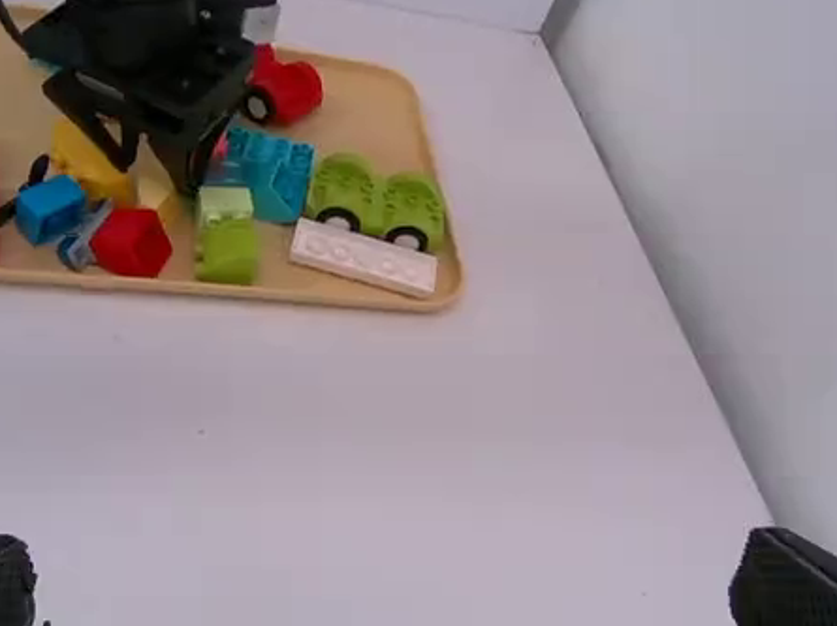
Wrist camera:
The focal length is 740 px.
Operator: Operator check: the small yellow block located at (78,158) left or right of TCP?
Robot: left
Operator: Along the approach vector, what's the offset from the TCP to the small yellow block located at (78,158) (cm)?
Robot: around 36.5 centimetres
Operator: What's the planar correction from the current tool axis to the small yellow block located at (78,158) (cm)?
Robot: left 18.6 centimetres; down 4.2 centimetres
